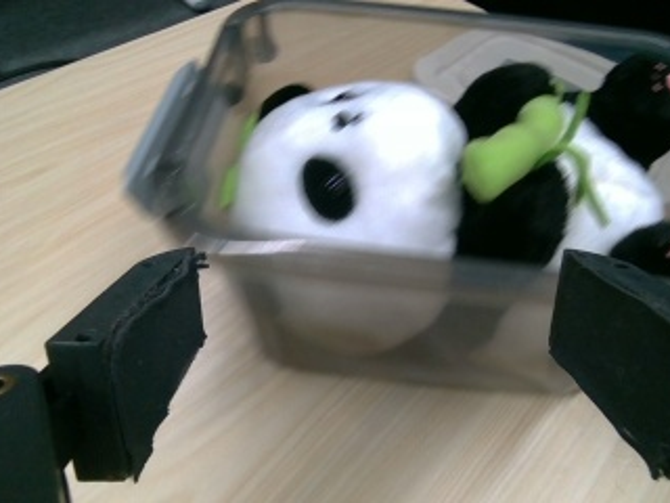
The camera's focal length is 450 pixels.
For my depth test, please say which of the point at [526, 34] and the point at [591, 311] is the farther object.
The point at [526, 34]
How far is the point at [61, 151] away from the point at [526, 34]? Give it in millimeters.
Around 323 mm
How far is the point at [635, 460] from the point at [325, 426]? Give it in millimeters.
Around 162 mm
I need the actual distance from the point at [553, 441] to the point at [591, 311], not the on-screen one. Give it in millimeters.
Around 189 mm
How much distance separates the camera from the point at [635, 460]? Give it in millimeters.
Around 234 mm
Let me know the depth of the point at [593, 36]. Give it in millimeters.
Around 220 mm
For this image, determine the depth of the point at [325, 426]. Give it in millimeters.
Around 233 mm
